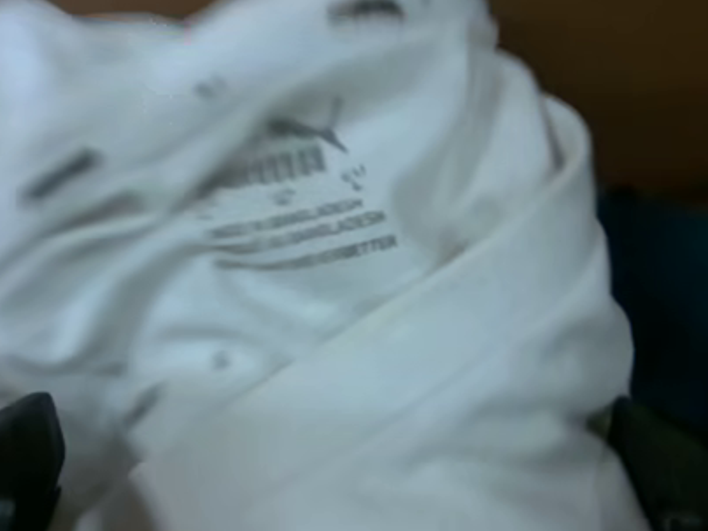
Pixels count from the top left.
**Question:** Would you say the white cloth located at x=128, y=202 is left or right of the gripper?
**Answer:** Left, I think.

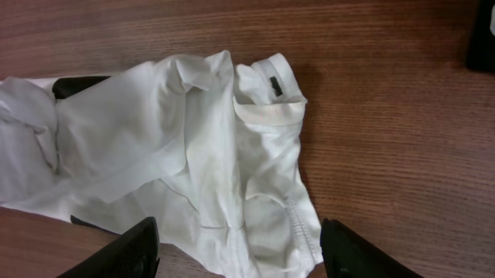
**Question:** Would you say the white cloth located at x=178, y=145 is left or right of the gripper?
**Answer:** Left, I think.

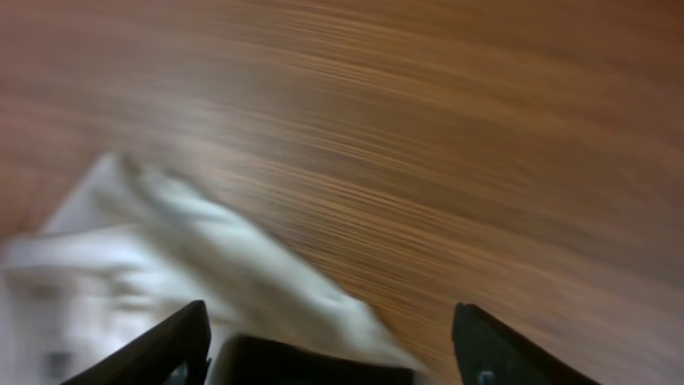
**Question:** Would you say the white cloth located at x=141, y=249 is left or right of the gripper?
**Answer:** Left, I think.

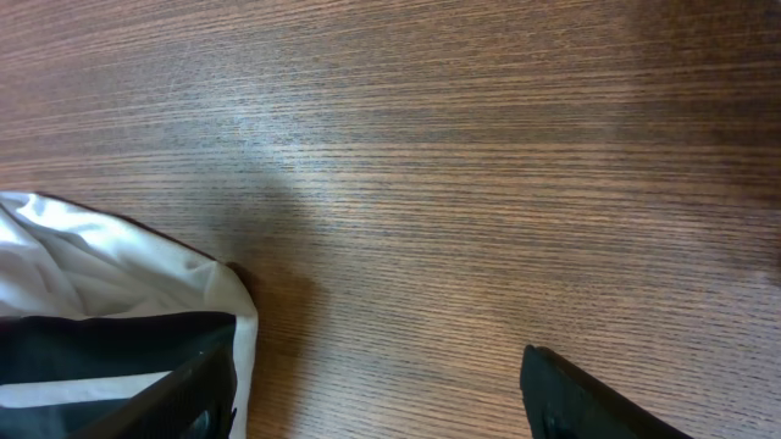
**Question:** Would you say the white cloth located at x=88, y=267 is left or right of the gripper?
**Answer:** Left, I think.

